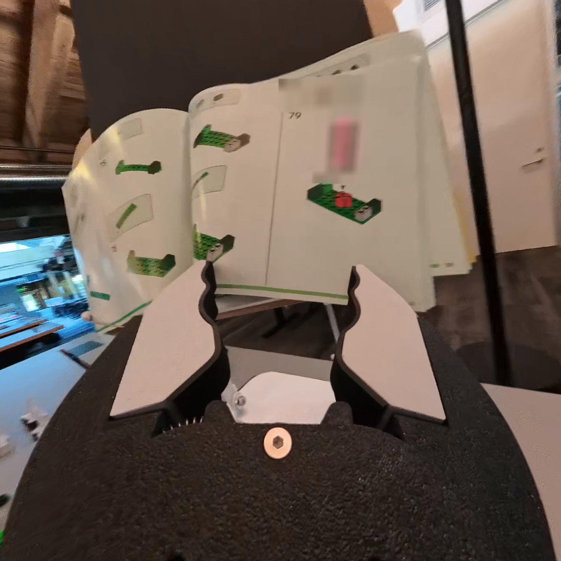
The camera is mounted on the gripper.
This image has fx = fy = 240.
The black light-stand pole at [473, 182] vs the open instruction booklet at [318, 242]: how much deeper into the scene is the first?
about 80.1cm

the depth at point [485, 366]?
about 119.3cm

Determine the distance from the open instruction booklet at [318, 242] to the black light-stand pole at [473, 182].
about 116.1cm

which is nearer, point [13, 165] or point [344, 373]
point [344, 373]

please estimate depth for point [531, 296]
about 169.3cm

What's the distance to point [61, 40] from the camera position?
about 207.1cm

